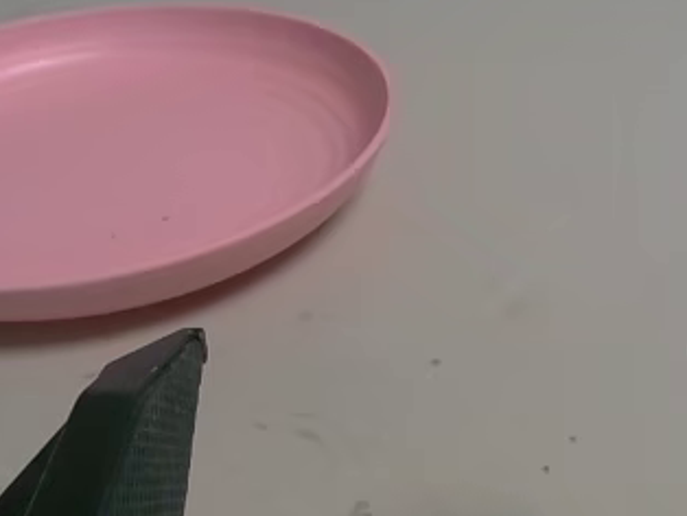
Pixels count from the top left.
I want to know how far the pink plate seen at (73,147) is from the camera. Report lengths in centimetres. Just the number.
30.1
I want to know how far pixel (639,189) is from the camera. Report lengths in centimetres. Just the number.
26.7
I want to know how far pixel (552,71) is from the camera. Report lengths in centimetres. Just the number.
33.4
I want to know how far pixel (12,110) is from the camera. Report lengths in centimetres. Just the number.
32.5
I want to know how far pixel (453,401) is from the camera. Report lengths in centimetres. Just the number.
20.1
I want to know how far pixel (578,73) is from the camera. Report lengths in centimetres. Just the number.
33.1
